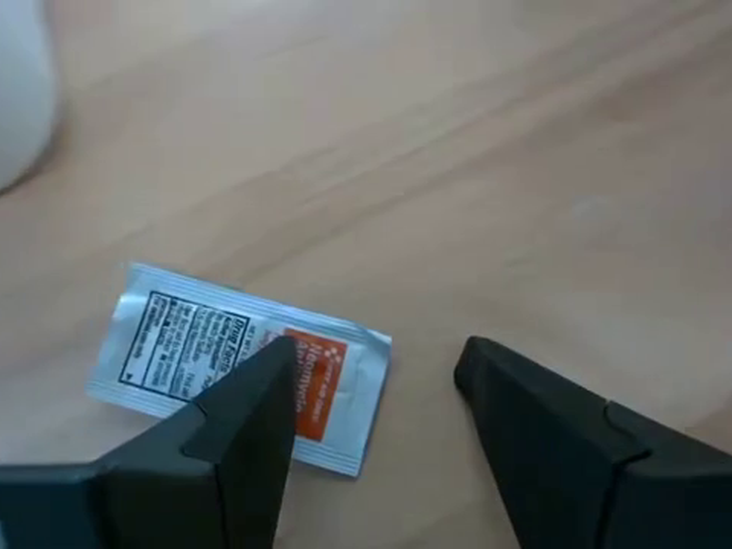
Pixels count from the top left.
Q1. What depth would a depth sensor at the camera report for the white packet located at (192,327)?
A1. 10.7 cm

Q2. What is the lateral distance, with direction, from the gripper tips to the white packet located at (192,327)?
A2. 4.4 cm left

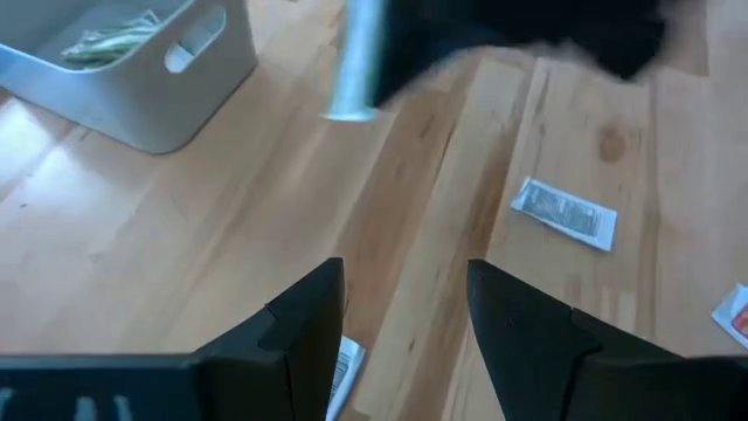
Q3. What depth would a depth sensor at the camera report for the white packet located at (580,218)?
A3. 24.4 cm

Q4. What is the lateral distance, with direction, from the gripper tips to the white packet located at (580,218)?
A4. 12.1 cm right

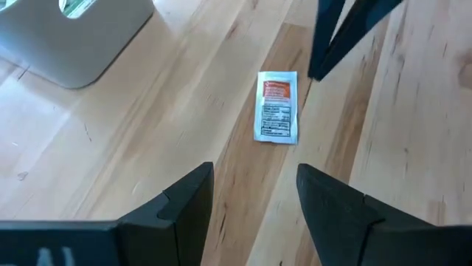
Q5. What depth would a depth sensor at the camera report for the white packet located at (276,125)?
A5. 18.1 cm

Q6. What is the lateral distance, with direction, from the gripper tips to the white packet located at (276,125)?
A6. 1.9 cm right

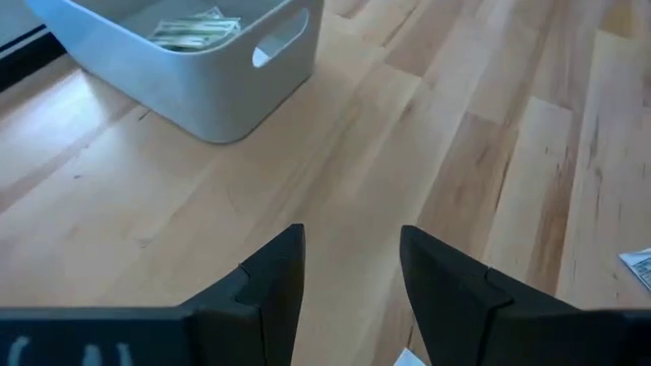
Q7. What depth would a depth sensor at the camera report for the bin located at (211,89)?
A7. 18.7 cm

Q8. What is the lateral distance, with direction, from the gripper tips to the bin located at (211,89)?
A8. 7.7 cm left

